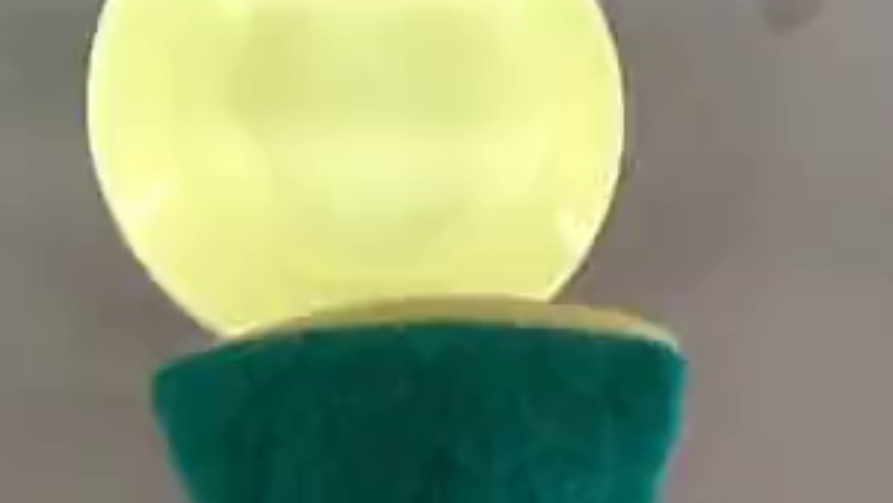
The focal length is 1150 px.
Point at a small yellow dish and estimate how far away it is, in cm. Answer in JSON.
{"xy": [359, 102], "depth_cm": 29.3}
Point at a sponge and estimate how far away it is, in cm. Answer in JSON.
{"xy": [424, 471], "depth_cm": 12.1}
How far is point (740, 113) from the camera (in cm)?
30.4
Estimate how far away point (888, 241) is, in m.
0.318
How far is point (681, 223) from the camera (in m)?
0.314
